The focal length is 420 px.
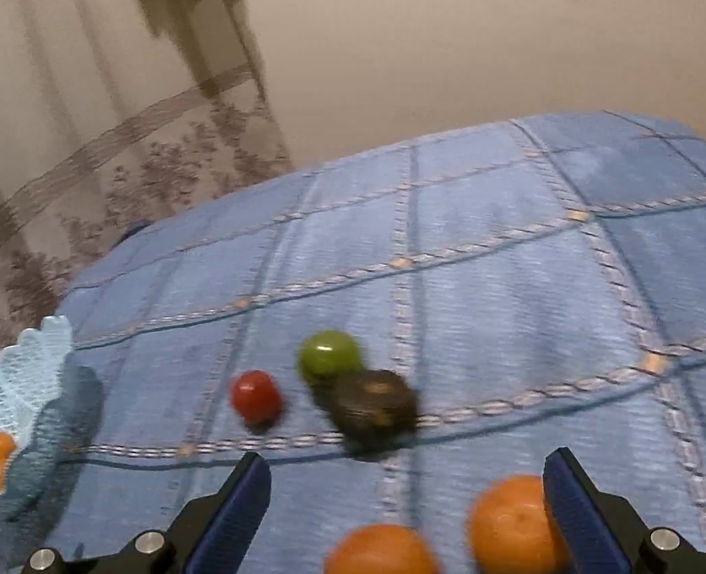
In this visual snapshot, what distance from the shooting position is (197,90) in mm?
985

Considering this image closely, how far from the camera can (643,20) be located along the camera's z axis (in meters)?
0.74

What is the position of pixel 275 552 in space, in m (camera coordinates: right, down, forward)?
(-0.038, 0.114, 0.154)

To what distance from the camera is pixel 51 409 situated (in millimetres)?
218

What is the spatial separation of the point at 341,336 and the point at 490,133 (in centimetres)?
35.2

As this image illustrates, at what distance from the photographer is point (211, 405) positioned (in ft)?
0.80

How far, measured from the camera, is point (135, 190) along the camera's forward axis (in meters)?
0.70

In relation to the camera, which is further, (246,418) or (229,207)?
(229,207)

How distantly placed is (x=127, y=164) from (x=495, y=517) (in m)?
0.80

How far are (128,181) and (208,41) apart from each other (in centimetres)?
55.1

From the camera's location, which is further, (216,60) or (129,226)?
(216,60)

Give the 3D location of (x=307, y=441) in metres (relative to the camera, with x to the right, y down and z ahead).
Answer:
(-0.024, 0.076, 0.199)

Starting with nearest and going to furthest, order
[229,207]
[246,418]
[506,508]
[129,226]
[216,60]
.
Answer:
[506,508] → [246,418] → [229,207] → [129,226] → [216,60]

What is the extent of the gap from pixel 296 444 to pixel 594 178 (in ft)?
0.95

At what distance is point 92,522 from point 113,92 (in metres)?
0.75

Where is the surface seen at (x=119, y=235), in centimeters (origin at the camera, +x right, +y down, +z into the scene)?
(-43.6, -10.8, 68.7)

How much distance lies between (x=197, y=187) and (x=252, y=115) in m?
0.40

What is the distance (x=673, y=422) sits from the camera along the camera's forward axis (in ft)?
0.42

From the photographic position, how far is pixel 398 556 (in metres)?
0.11

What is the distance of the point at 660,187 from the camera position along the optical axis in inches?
9.87

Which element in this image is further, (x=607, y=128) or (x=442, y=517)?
(x=607, y=128)

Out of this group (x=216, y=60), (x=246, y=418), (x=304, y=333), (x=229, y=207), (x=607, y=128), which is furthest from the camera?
(x=216, y=60)

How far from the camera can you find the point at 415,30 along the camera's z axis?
0.93m
